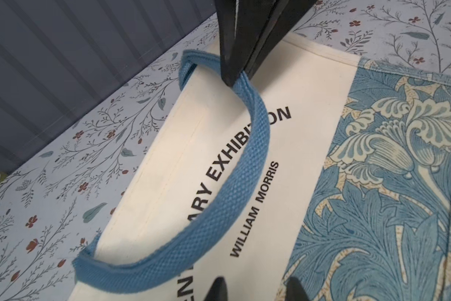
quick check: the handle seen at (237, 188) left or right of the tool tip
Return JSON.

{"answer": "left"}

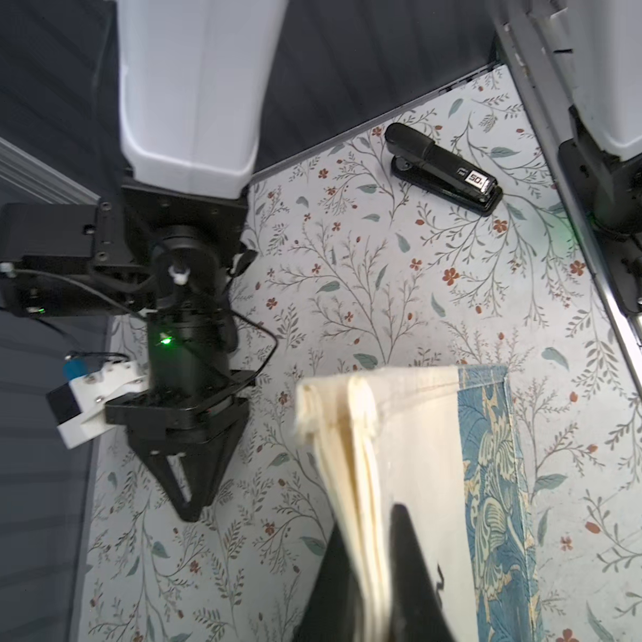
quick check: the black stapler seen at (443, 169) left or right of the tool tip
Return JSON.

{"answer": "right"}

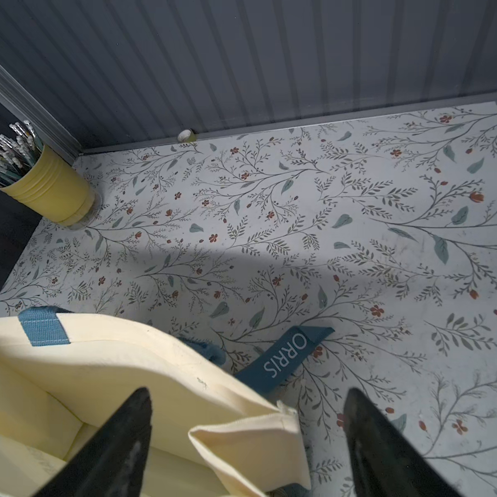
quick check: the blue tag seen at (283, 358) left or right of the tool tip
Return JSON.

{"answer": "right"}

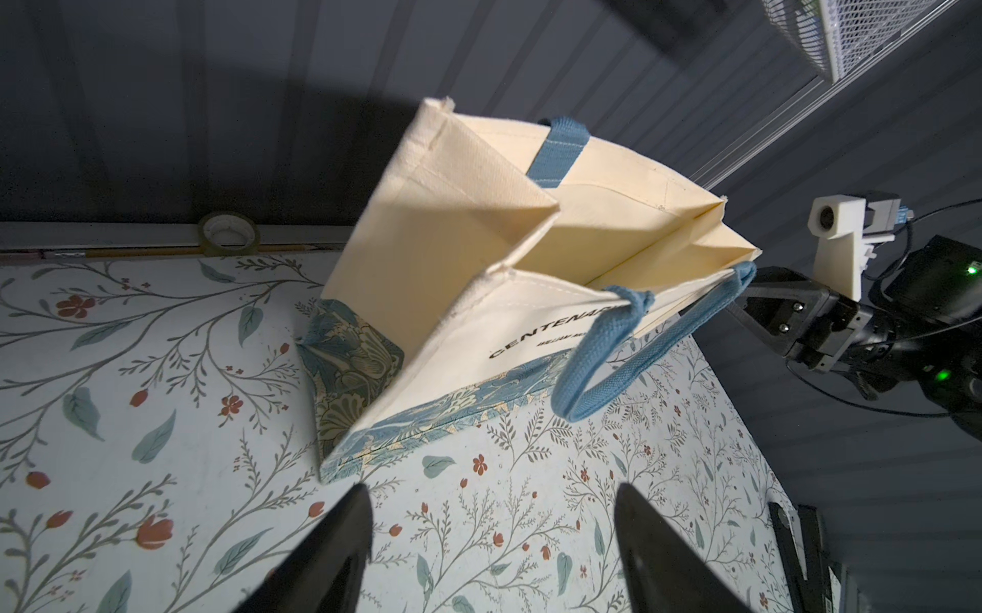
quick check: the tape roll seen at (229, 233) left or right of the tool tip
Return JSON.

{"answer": "left"}

